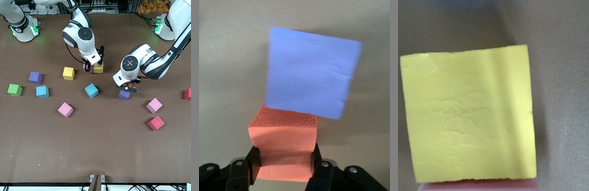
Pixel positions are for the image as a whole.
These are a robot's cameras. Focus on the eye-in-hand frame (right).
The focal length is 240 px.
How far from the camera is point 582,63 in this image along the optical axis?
6.33 inches

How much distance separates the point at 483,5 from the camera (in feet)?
0.54

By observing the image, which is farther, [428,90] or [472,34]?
[472,34]

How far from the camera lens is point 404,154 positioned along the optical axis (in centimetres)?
17.6

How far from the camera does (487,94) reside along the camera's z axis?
4.31 inches

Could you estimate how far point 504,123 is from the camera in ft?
0.36

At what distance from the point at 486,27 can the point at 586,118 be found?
92mm

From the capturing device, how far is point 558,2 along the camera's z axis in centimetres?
16.0

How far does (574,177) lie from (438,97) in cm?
11.5

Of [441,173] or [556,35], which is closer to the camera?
[441,173]

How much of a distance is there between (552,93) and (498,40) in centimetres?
5.1

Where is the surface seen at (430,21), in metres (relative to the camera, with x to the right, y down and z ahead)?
(-0.042, -0.050, 0.168)

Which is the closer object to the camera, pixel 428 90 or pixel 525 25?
pixel 428 90

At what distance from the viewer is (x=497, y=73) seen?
4.27 inches

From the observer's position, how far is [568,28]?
16.0 cm

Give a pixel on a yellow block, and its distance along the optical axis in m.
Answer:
[467,120], 0.111 m

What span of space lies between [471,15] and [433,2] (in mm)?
28

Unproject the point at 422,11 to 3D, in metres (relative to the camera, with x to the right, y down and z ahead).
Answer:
(-0.048, -0.057, 0.168)
